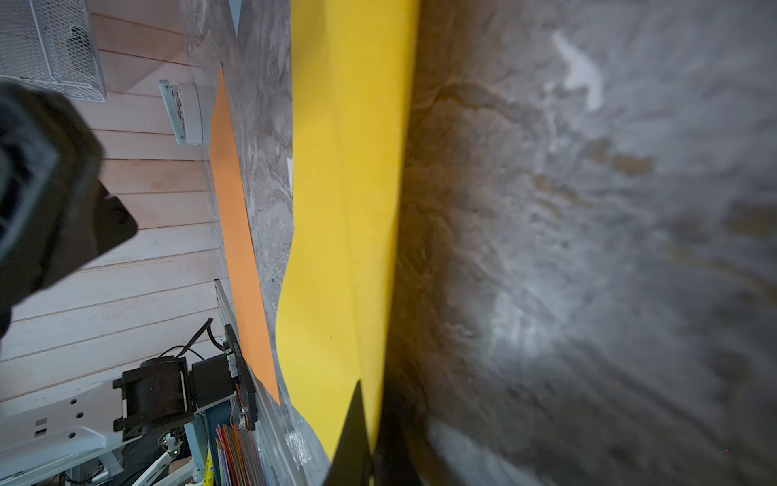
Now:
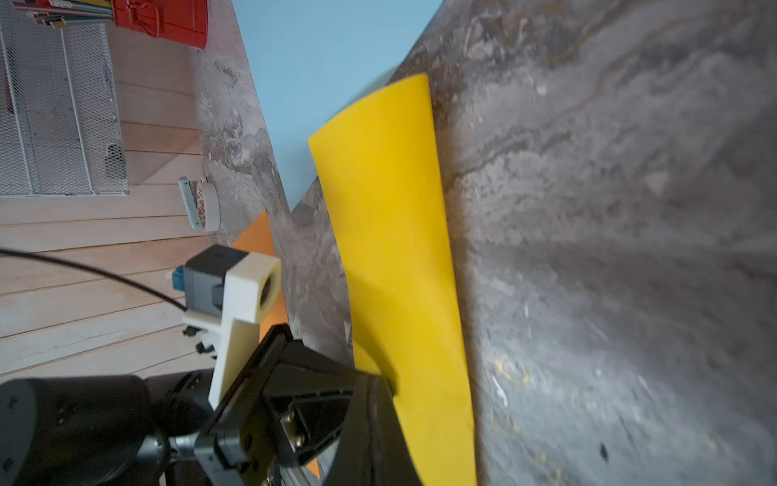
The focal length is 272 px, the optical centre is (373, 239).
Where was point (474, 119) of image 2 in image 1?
out of view
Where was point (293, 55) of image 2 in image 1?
out of view
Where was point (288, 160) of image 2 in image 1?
out of view
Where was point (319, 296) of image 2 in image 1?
[265, 142]
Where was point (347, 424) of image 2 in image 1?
on the gripper
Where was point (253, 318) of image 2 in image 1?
moved
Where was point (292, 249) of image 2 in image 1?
[241, 96]
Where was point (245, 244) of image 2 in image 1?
[216, 138]
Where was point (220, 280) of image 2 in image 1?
moved
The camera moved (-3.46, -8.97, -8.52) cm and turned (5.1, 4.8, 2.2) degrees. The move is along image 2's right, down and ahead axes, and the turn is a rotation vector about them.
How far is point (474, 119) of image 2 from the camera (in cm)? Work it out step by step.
Same point in image 1: out of view, so can't triangulate
Depth ≈ 12.3 cm
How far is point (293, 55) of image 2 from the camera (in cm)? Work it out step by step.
Same point in image 1: out of view, so can't triangulate
Depth ≈ 23.9 cm
